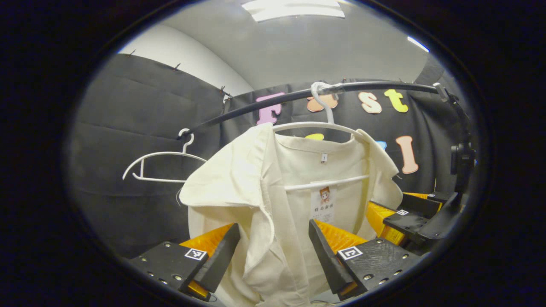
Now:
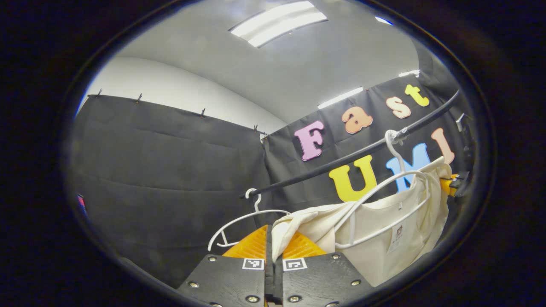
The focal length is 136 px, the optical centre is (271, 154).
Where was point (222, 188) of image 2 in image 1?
[170, 137]
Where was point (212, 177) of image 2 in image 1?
[164, 125]
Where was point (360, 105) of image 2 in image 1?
hidden
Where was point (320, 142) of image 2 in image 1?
[277, 112]
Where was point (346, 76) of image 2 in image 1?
[334, 66]
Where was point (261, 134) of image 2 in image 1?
[226, 94]
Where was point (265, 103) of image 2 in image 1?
[243, 70]
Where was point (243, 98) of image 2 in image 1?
[223, 60]
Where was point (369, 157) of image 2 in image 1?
[321, 136]
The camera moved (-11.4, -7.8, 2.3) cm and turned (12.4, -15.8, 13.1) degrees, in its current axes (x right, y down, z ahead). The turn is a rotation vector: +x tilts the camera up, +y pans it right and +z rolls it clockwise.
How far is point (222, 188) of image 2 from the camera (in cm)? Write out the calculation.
Same point in image 1: (170, 137)
Lens distortion: too large to triangulate
Depth by eye ≈ 83.0 cm
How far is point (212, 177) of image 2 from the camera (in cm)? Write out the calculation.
Same point in image 1: (164, 125)
Lens distortion: too large to triangulate
Depth by eye ≈ 81.9 cm
